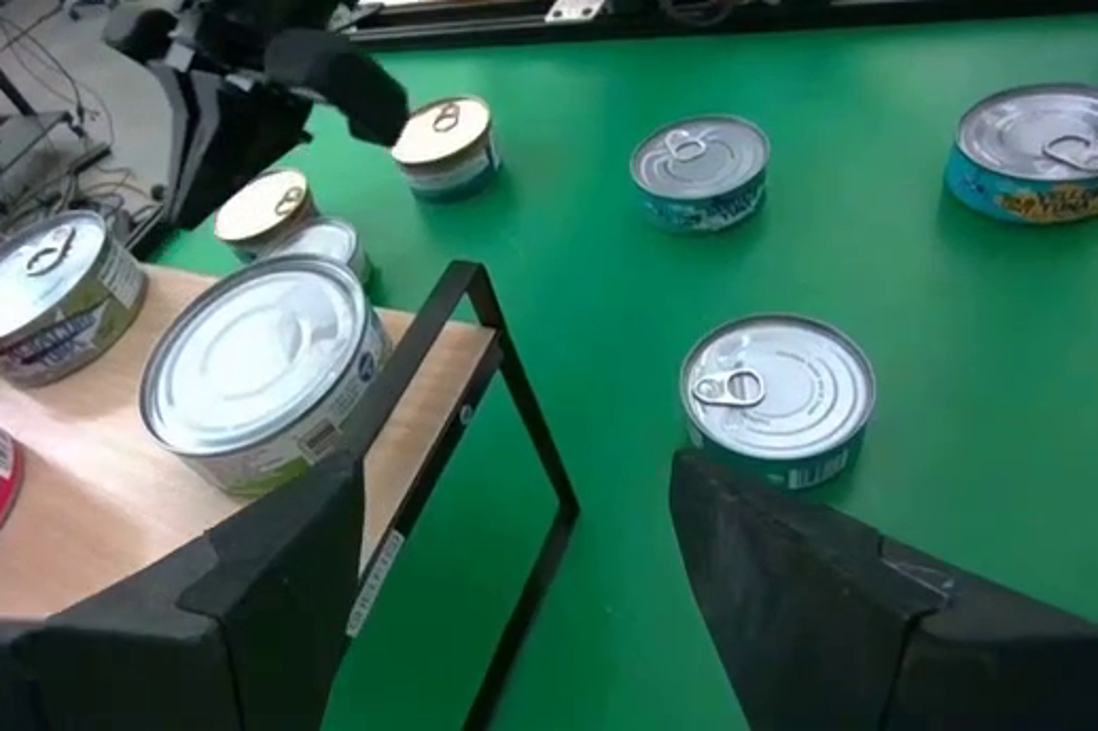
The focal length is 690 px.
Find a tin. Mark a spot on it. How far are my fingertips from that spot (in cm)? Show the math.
Where the fingertips would meet: at (521, 476), depth ≈ 11.0 cm
Tin: at (776, 393), depth ≈ 32.2 cm
Ahead = object depth − fingertip depth = 32.2 − 11.0 = 21.2 cm
Right of the fingertips ≈ 14.0 cm
Down from the fingertips ≈ -0.2 cm
Distance = √(ahead² + right² + down²) = √(21.2² + 14.0² + (-0.2)²) = 25.4 cm
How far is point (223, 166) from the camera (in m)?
0.336
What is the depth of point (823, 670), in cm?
6.9
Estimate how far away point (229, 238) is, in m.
0.537
